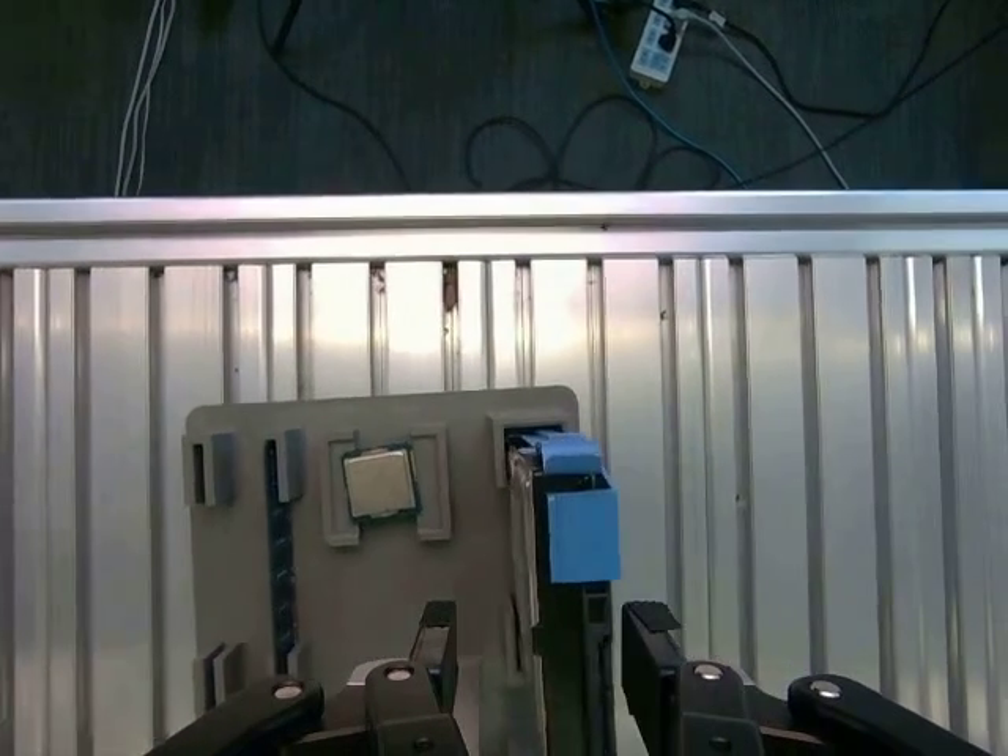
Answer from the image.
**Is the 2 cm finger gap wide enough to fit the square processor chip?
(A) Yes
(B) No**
(B)

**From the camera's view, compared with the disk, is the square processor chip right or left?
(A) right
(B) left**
(B)

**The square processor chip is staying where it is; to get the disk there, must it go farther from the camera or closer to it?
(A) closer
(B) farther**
(B)

